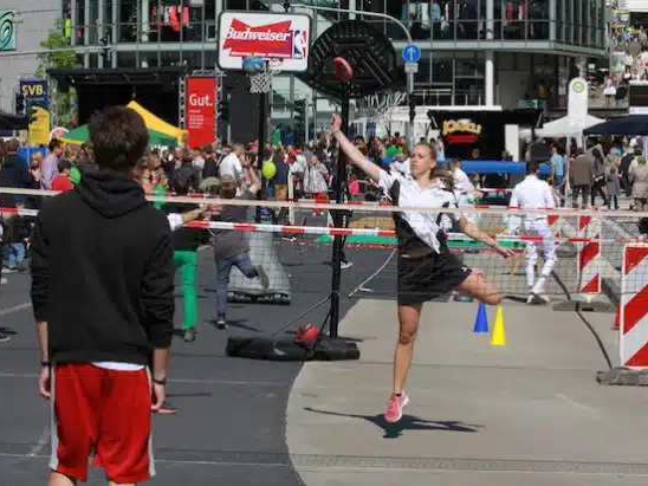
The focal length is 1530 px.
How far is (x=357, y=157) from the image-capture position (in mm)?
9890

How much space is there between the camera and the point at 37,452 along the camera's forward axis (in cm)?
906

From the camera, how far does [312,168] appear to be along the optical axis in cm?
3360

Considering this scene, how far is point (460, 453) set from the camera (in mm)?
9355

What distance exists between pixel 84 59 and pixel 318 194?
1630 inches

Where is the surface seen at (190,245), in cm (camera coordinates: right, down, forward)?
(-125, 2, 1441)

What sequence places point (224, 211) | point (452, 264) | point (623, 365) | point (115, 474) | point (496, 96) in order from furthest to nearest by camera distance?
point (496, 96) → point (224, 211) → point (623, 365) → point (452, 264) → point (115, 474)

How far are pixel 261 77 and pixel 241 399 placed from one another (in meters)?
8.83

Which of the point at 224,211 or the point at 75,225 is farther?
the point at 224,211

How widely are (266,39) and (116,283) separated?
20.2 metres

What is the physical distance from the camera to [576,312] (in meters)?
18.0

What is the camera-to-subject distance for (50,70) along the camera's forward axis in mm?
54898

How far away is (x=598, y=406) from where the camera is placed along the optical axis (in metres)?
11.3

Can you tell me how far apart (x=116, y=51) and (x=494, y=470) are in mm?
63959

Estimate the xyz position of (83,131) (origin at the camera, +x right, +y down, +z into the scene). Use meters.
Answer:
(-5.59, -2.58, 35.50)

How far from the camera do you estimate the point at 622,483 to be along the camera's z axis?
8.57m

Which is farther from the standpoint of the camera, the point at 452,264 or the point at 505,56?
the point at 505,56

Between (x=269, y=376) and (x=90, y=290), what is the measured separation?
684 centimetres

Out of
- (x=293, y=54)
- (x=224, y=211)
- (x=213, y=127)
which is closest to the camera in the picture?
(x=224, y=211)

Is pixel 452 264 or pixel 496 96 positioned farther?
pixel 496 96

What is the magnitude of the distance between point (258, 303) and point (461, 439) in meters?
8.17

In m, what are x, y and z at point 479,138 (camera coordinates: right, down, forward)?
(4.72, -3.16, 46.38)

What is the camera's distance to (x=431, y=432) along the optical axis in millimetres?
10074
